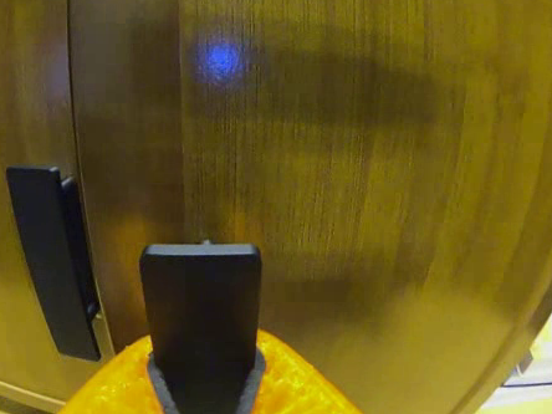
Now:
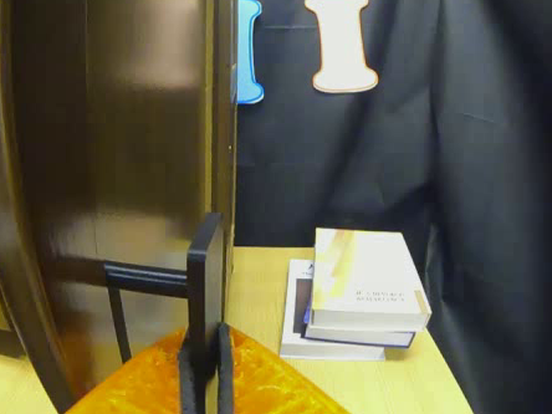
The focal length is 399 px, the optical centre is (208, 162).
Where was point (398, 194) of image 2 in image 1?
hidden
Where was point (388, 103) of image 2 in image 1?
hidden
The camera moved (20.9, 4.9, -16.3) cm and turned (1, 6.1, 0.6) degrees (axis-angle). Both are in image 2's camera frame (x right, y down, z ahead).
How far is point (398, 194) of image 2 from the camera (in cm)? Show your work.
Match in image 1: hidden, so can't triangulate
Depth ≈ 95.6 cm
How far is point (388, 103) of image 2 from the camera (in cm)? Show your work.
Match in image 1: hidden, so can't triangulate
Depth ≈ 92.9 cm
